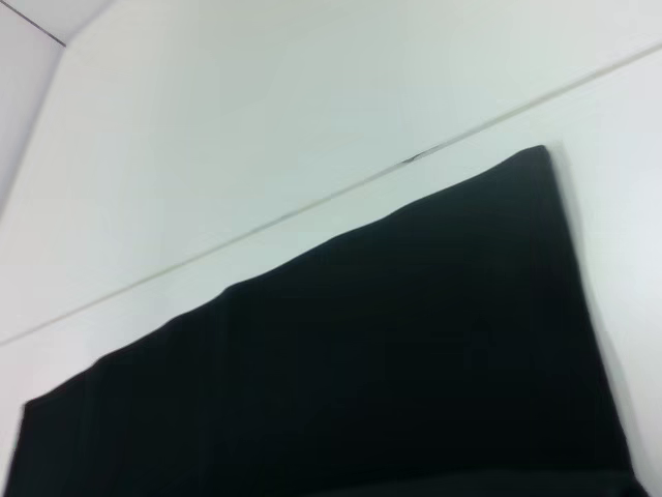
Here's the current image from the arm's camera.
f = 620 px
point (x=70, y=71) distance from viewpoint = 1048 millimeters.
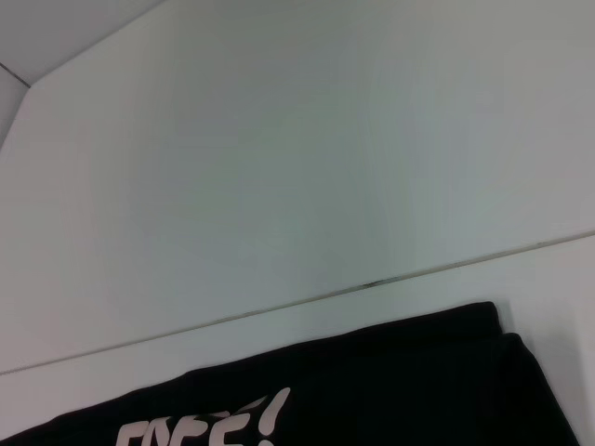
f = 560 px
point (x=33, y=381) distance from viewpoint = 581 millimeters.
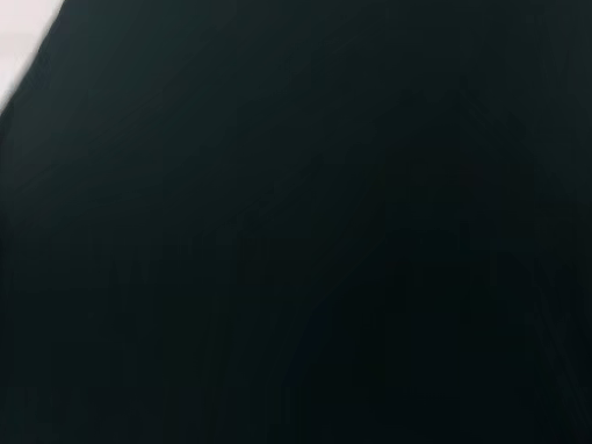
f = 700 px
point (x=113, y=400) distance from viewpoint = 369 millimeters.
